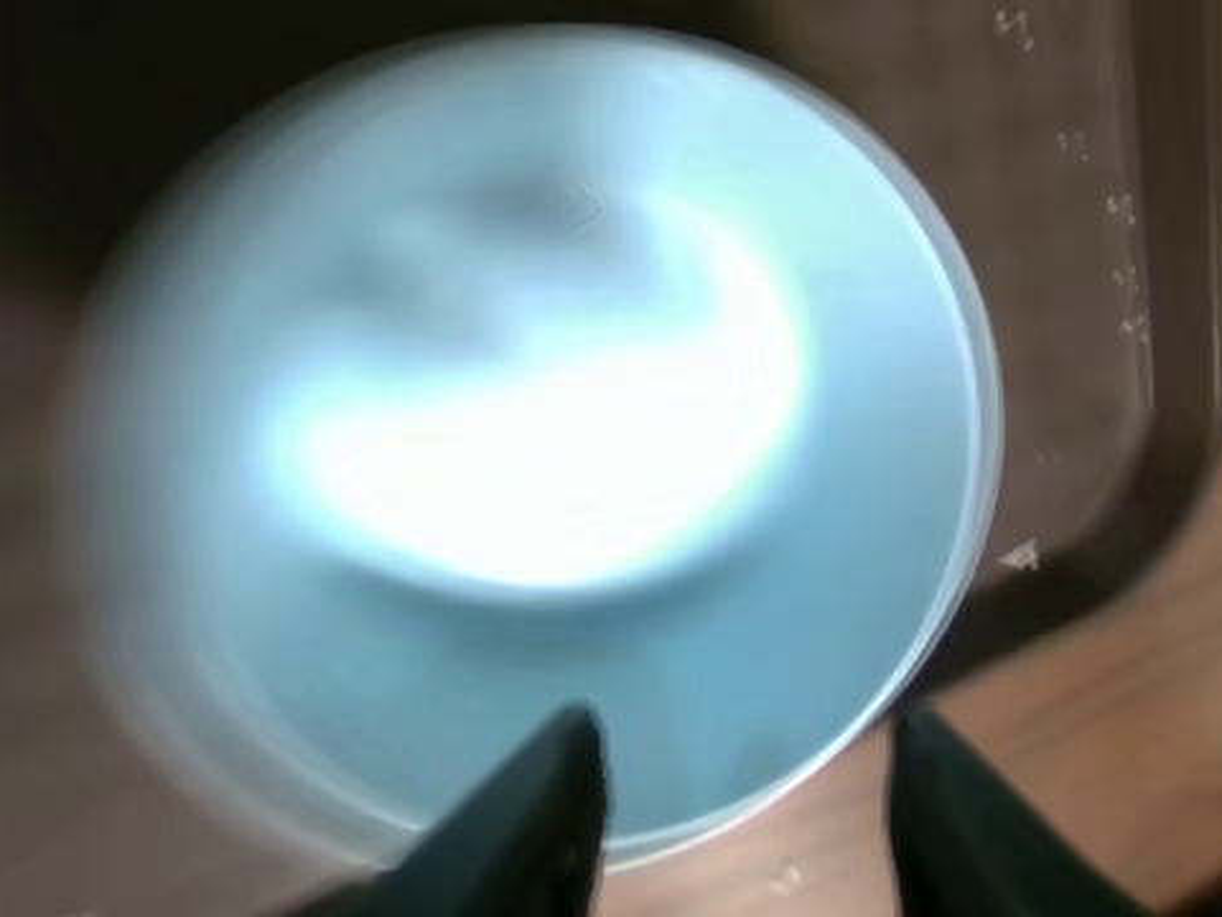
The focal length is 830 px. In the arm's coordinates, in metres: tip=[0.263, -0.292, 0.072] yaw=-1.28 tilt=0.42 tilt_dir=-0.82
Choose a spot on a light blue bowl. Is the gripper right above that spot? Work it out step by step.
Light blue bowl: at (538, 424)
Going straight down, the gripper lands at: (590, 535)
Error right in the picture ≈ -0.009 m
Error up in the picture ≈ 0.023 m
Picture right, in the arm's axes = (cos(yaw), sin(yaw)) = (cos(-1.28), sin(-1.28)) = (0.287, -0.958)
Picture up, in the arm's axes = (-sin(yaw), cos(yaw)) = (0.958, 0.287)
Move = error right × picture right + error up × picture up = -0.009 × (0.287, -0.958) + 0.023 × (0.958, 0.287) = (0.019, 0.015) m
Goal = tip + move = (0.263, -0.292) + (0.019, 0.015) = (0.282, -0.277) m
Length of the move = √(0.019² + 0.015²) = 0.024 m
Lined up (within 0.02 m)? 0.024 ≥ 0.02, so no
